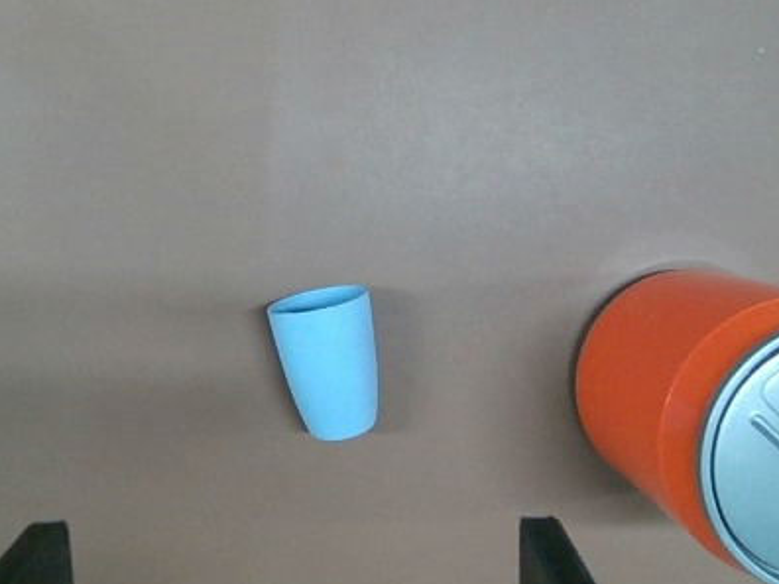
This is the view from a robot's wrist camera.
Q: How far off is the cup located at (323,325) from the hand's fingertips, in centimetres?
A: 39.0 cm
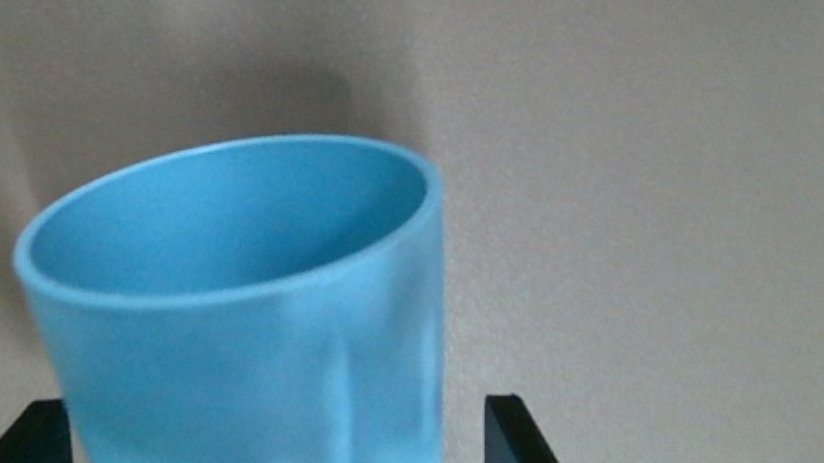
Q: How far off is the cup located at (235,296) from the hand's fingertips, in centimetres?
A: 6.7 cm
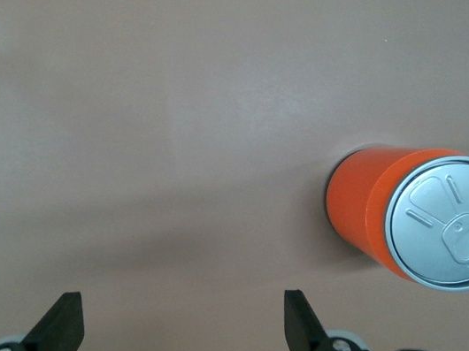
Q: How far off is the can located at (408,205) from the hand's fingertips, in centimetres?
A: 34.7 cm
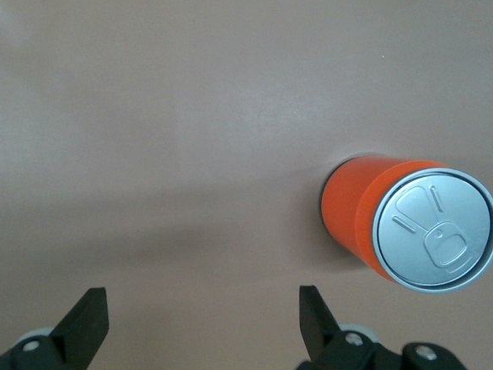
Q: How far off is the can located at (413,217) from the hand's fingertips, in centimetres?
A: 35.4 cm
